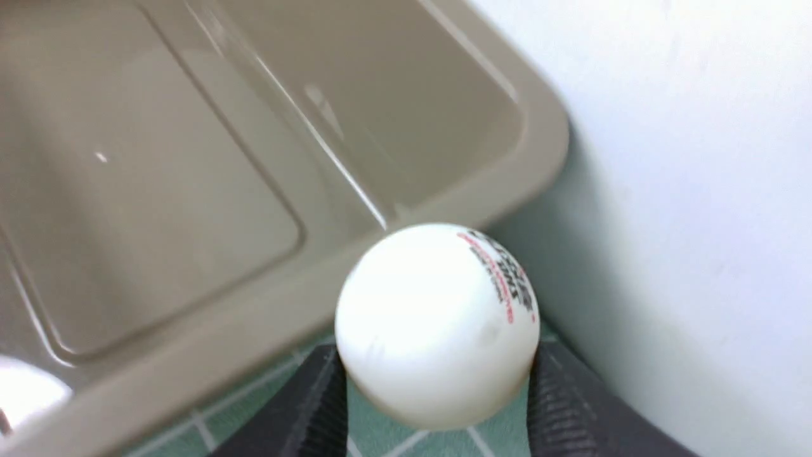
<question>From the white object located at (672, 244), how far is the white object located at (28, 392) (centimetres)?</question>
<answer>About 20.3 centimeters.</answer>
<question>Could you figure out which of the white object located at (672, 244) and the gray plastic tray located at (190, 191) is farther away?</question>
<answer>The gray plastic tray.</answer>
